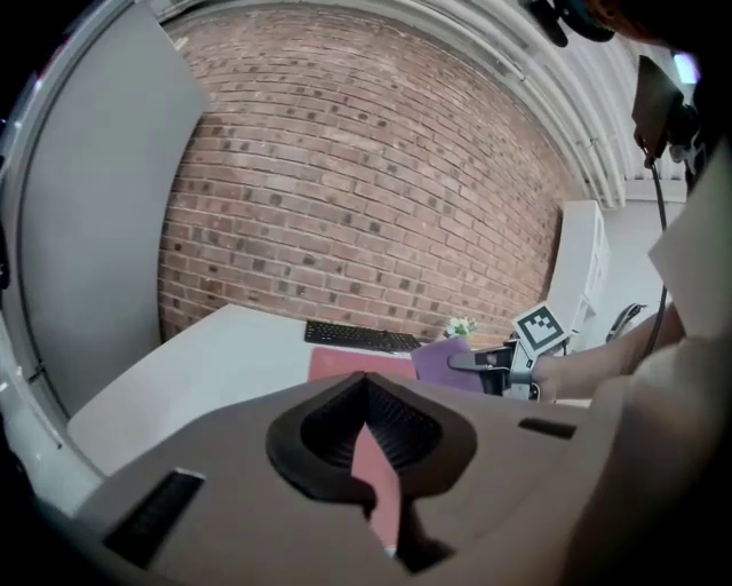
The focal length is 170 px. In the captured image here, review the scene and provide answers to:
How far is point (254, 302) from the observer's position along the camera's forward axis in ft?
1.889

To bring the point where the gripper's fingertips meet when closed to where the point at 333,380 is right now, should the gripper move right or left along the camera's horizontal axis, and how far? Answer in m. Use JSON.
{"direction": "left", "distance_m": 0.026}

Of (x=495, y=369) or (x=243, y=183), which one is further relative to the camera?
(x=243, y=183)

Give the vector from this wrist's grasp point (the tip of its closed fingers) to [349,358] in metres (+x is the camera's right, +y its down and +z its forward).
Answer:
(-0.048, 0.141, 0.362)

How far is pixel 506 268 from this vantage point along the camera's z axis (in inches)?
31.25

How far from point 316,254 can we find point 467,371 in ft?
1.790

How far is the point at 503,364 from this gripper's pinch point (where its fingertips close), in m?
0.223

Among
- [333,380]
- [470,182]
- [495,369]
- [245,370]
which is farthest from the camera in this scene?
[470,182]

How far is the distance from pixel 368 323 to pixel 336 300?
0.163 meters

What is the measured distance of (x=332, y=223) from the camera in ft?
1.878

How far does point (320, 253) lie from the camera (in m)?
0.588

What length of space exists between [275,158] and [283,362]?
65.0 cm

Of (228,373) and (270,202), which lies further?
(270,202)

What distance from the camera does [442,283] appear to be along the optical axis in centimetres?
72.0

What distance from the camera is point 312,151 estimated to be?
19.50 inches

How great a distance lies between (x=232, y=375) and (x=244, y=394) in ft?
0.178

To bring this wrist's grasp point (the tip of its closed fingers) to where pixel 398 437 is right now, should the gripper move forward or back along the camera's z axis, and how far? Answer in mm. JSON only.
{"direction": "back", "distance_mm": 37}

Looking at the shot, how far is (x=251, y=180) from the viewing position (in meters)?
0.475

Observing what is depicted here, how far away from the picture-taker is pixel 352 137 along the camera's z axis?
0.507m

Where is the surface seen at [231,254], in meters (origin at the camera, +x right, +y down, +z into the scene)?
(-0.467, -0.128, 0.520)

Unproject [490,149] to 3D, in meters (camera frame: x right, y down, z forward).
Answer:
(0.646, -0.722, 0.612)

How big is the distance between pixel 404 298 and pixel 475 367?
472 millimetres

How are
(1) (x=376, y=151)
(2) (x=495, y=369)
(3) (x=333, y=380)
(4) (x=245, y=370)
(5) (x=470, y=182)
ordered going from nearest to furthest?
(3) (x=333, y=380) → (2) (x=495, y=369) → (4) (x=245, y=370) → (1) (x=376, y=151) → (5) (x=470, y=182)

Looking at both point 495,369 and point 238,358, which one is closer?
point 495,369

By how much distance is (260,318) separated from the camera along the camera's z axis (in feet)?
1.739

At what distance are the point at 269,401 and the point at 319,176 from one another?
64.7cm

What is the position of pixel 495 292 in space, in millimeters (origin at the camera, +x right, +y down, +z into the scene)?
(726, 9, 813)
